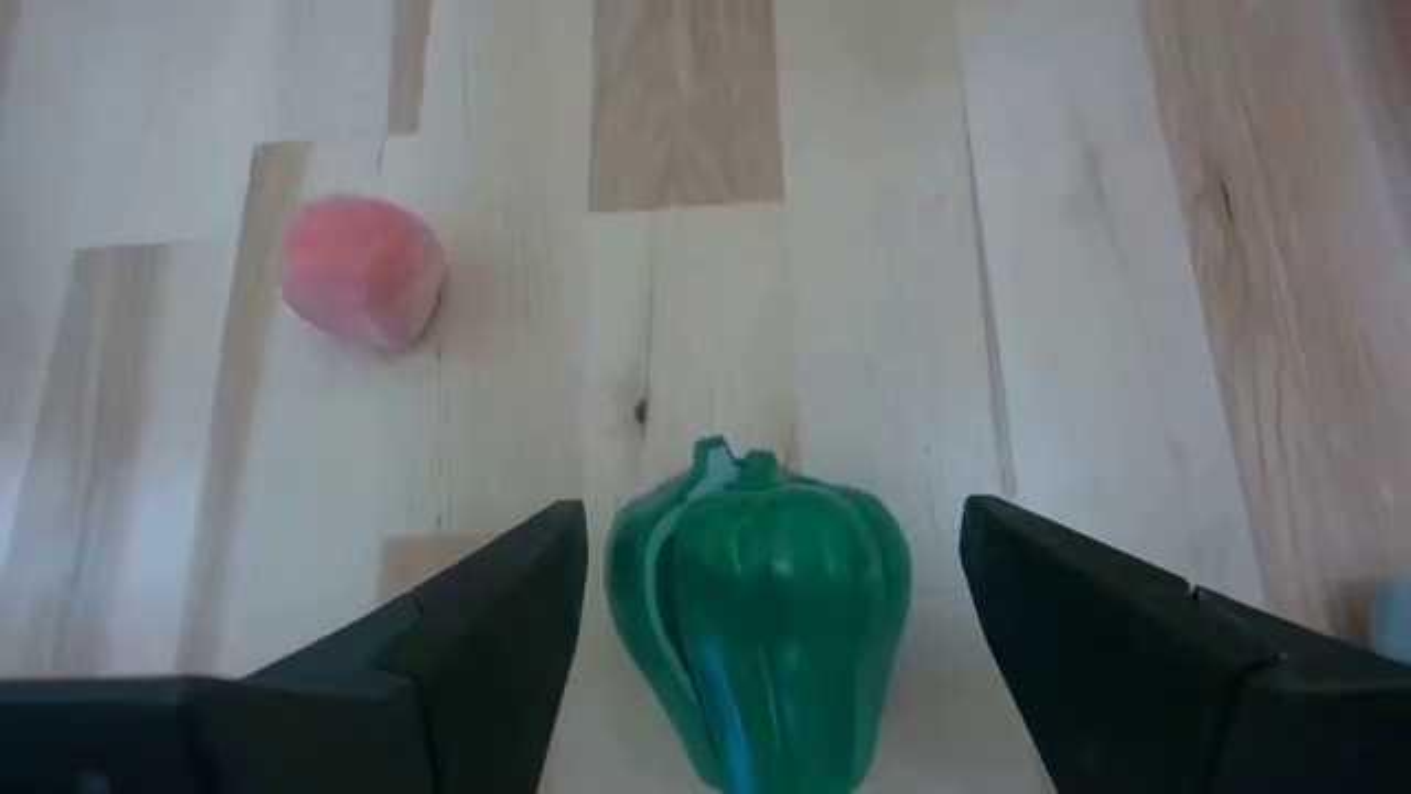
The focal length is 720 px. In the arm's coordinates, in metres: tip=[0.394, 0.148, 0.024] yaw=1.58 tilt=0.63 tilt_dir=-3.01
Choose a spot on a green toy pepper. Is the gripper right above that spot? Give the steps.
Green toy pepper: at (759, 607)
Going straight down, the gripper lands at: (776, 522)
Gap right in the picture ≈ -0.003 m
Gap up in the picture ≈ -0.012 m
Picture right, in the arm's axes = (cos(yaw), sin(yaw)) = (cos(1.58), sin(1.58)) = (-0.009, 1.000)
Picture up, in the arm's axes = (-sin(yaw), cos(yaw)) = (-1.000, -0.009)
Move = gap right × picture right + gap up × picture up = -0.003 × (-0.009, 1.000) + (-0.012) × (-1.000, -0.009) = (0.012, -0.003) m
Goal = tip + move = (0.394, 0.148) + (0.012, -0.003) = (0.406, 0.145) m
Distance to move = √(0.012² + (-0.003)²) = 0.012 m
Lined up (within 0.02 m)? 0.012 < 0.02, so yes
